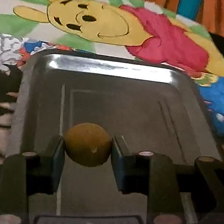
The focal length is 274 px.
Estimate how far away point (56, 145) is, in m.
0.127
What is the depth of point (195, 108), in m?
0.300
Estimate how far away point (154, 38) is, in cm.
44.0
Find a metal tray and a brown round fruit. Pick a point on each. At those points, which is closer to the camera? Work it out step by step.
Metal tray: pixel (181, 115), depth ≈ 29.9 cm
Brown round fruit: pixel (87, 145), depth ≈ 13.5 cm
Depths: 13.5 < 29.9
Closer to the camera: brown round fruit
